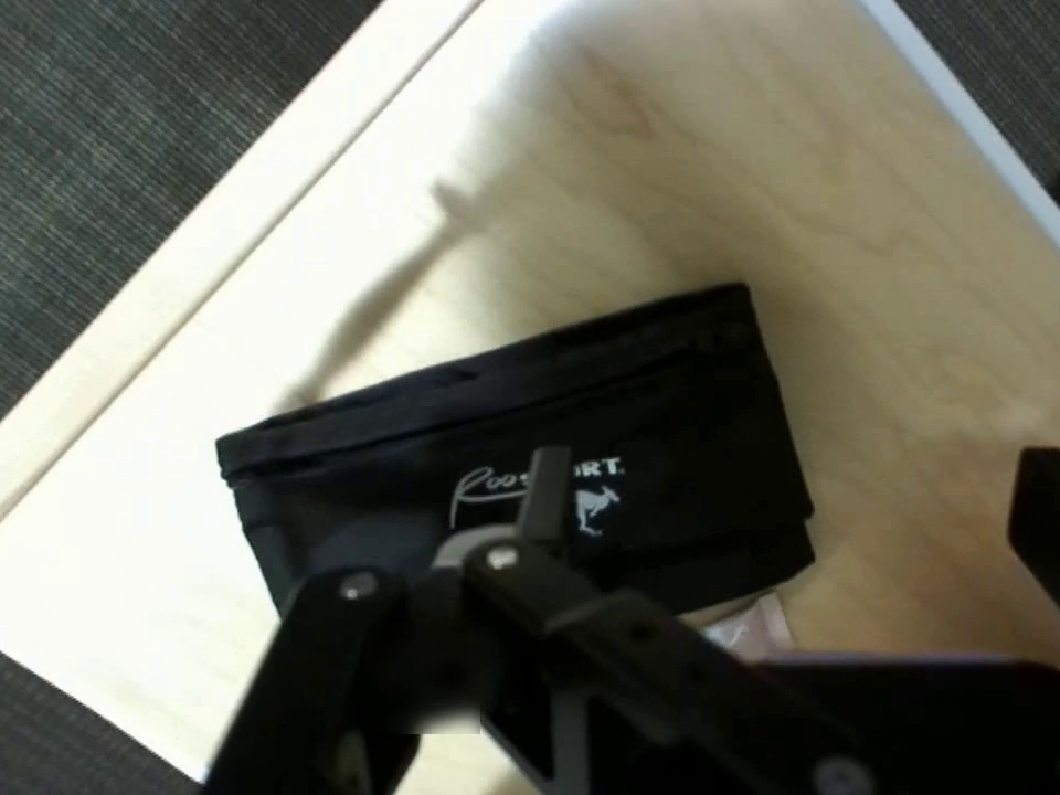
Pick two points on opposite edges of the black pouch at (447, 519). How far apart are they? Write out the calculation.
True size ≈ 16.3 cm
Edge pixels: (263, 572), (787, 424)
Apparent size = sqrt((787 - 263)^2 + (572 - 424)^2) = 544 px
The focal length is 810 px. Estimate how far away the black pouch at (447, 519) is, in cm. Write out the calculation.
Depth = focal length * true size / apparent size = 810 * 16.3 / 544 = 24.3 cm
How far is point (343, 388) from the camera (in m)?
0.255
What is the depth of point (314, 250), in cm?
24.6
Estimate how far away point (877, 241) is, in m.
0.264
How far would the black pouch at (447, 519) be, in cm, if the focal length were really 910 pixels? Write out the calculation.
Depth = focal length * true size / apparent size = 910 * 16.3 / 544 = 27.3 cm
